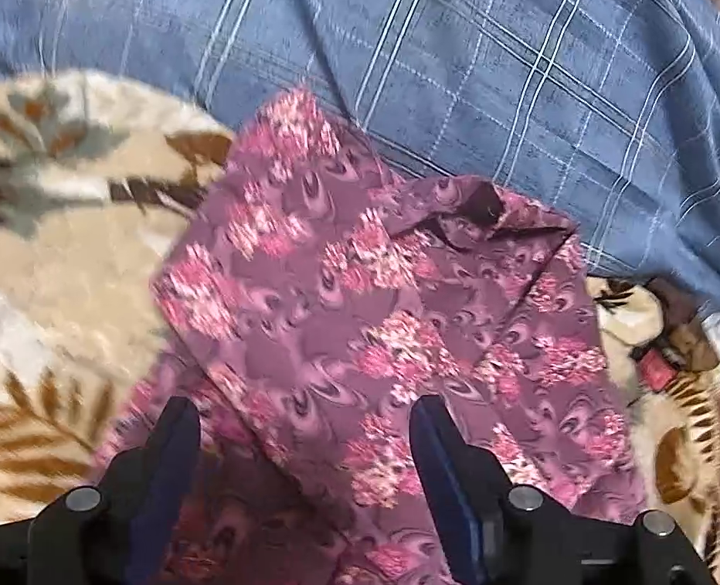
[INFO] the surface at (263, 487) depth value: 204 mm.
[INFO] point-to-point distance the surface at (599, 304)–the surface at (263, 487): 454 mm.
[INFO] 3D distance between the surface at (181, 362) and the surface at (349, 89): 288 mm.
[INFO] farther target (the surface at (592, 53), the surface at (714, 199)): The surface at (714, 199).
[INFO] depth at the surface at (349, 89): 395 mm.
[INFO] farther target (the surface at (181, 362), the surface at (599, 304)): The surface at (599, 304).
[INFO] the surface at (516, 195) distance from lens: 408 mm.
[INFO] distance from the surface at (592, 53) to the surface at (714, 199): 287 mm.
